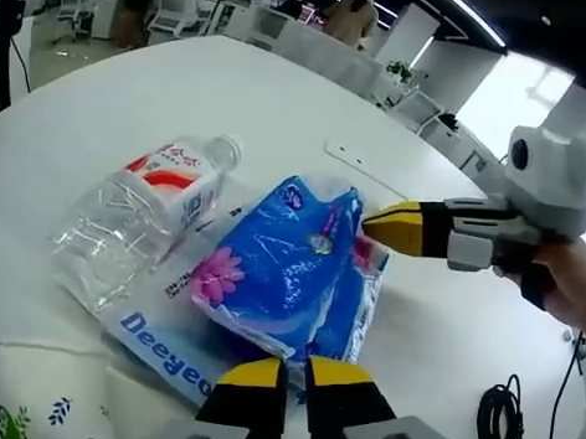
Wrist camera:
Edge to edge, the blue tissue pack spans 107 mm.
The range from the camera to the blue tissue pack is 141 mm.
